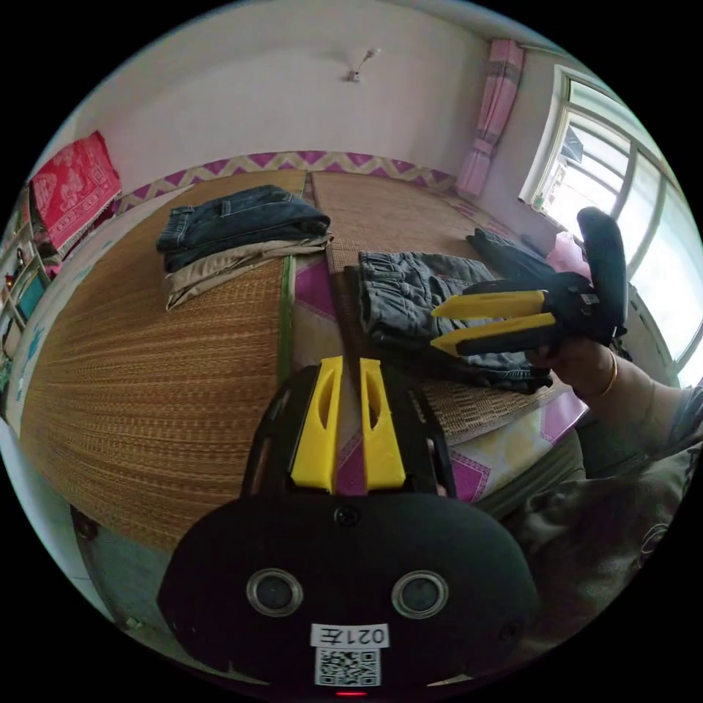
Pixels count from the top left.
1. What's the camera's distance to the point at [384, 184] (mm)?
I'd say 1320 millimeters.
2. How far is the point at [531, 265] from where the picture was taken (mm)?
589 millimeters.
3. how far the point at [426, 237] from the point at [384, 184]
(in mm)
That's roughly 1139 millimeters.
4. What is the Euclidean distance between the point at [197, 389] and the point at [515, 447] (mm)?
That's roughly 529 millimeters.
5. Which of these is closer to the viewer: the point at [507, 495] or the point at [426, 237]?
The closer one is the point at [507, 495].
